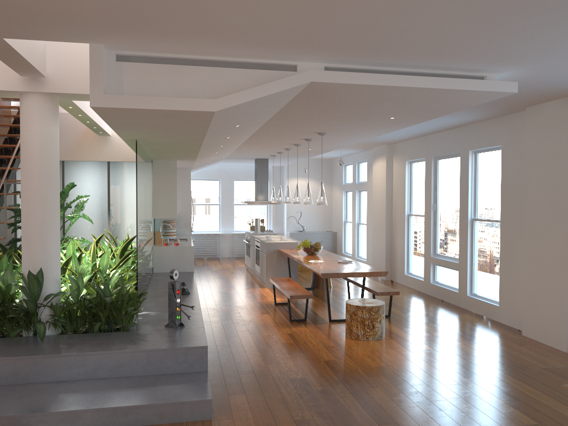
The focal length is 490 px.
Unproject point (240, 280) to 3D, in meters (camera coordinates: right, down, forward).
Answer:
(-0.86, 1.34, 9.70)

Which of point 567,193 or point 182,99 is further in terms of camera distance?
point 567,193

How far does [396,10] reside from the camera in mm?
2832

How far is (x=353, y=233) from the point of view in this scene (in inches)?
473

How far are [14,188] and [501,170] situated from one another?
25.3 ft

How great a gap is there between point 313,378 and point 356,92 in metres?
2.56

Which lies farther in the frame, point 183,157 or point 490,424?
point 183,157

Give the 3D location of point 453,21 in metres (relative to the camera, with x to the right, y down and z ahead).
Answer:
(1.03, -1.17, 3.00)

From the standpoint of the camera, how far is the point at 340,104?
4.68 metres

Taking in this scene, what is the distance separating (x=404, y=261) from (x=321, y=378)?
206 inches

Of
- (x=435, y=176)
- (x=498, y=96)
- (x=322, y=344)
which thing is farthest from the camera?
(x=435, y=176)

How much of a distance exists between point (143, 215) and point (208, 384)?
2945 millimetres

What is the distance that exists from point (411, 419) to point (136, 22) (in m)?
3.33

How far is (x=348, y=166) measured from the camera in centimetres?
1255

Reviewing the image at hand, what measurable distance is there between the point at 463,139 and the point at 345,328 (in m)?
3.37

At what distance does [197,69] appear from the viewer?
12.3ft

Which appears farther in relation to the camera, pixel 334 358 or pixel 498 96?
pixel 334 358

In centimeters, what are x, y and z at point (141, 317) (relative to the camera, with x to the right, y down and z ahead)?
(-150, 110, 519)

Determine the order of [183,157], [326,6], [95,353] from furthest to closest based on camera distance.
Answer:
1. [183,157]
2. [95,353]
3. [326,6]

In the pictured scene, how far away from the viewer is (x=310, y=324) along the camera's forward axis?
6.34 m

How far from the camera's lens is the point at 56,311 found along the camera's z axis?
14.5 feet

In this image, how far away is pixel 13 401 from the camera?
355 centimetres

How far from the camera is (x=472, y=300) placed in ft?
23.3
